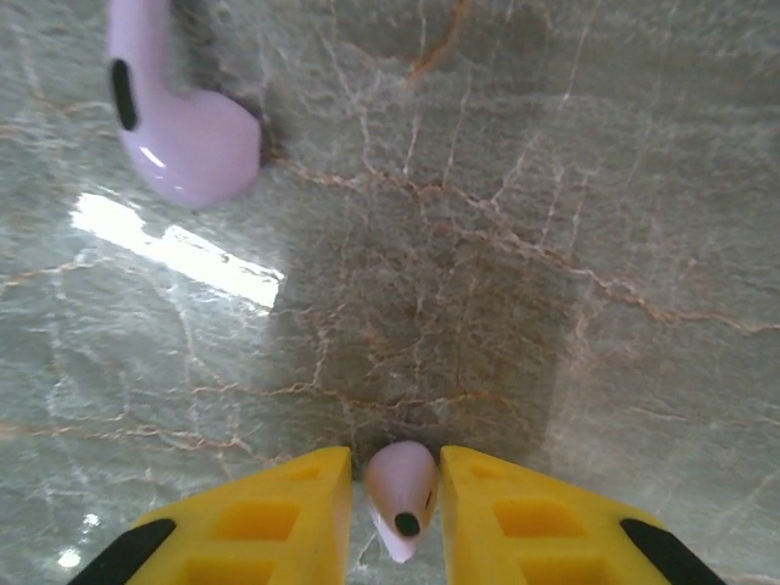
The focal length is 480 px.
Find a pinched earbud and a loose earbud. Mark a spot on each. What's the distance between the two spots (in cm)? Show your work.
Pinched earbud: pixel (404, 500), depth ≈ 7.9 cm
Loose earbud: pixel (184, 122), depth ≈ 5.8 cm
Offset in the image plane ≈ 6.2 cm
Depth offset = 7.9 - 5.8 = 2.1 cm
Distance = sqrt(offset in the image plane^2 + depth offset^2) = sqrt(6.2^2 + 2.1^2) = 6.5 cm
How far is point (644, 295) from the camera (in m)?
0.075
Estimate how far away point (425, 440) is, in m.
0.091
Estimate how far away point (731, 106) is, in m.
0.063
